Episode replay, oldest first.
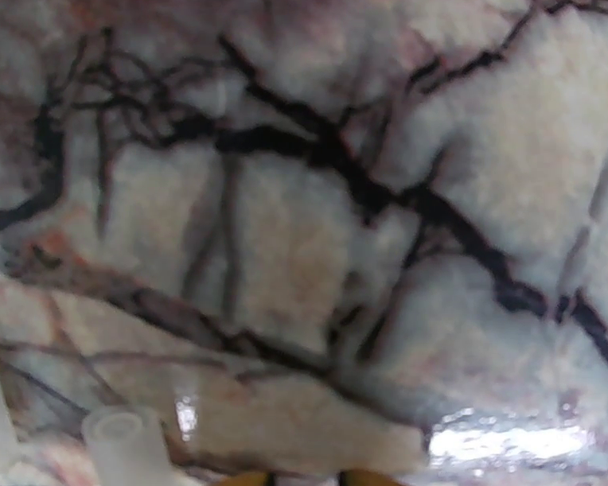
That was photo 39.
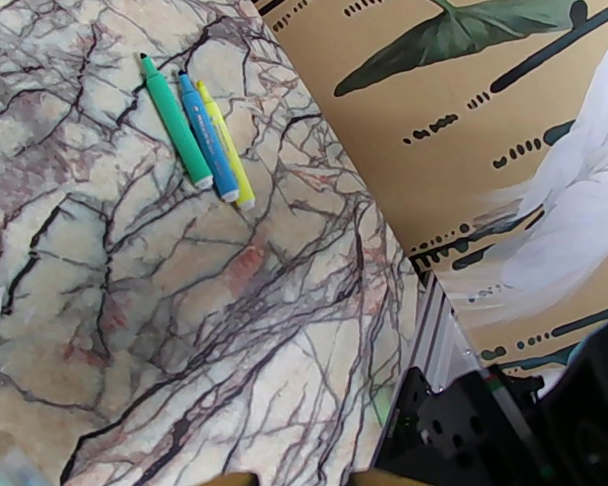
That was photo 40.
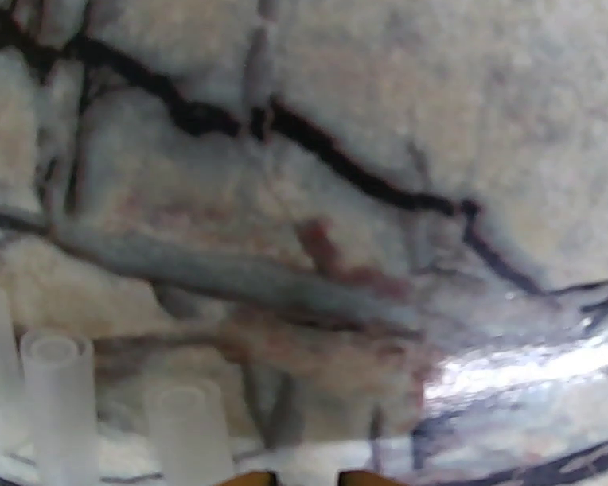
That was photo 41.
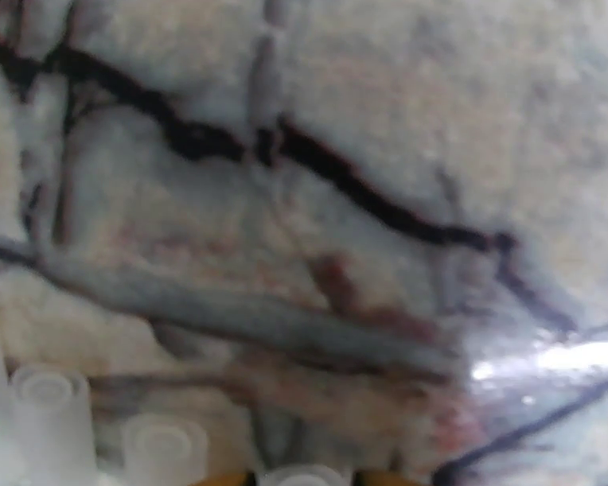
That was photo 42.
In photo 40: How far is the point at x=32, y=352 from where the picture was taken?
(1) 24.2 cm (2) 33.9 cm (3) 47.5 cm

(1) 24.2 cm

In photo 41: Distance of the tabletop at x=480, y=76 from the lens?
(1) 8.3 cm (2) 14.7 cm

(1) 8.3 cm

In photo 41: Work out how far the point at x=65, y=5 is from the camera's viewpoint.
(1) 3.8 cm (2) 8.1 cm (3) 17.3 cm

(2) 8.1 cm

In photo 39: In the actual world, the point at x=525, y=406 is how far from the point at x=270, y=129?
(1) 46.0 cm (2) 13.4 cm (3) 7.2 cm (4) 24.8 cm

(3) 7.2 cm

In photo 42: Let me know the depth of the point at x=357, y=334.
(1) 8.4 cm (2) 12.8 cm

(1) 8.4 cm

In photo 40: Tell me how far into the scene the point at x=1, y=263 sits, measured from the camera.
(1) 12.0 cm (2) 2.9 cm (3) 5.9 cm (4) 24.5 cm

(4) 24.5 cm

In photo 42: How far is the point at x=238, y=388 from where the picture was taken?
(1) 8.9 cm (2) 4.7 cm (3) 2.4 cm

(1) 8.9 cm

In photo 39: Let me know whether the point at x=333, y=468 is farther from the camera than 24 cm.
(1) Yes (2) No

(2) No

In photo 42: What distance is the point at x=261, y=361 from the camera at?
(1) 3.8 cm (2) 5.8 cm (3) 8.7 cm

(3) 8.7 cm

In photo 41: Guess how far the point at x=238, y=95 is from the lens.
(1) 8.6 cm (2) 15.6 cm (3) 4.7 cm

(1) 8.6 cm

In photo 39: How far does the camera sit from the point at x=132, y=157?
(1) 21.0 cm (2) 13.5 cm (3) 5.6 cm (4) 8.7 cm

(4) 8.7 cm

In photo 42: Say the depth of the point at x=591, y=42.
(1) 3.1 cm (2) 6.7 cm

(2) 6.7 cm

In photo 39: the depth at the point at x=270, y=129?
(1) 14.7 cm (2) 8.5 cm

(2) 8.5 cm

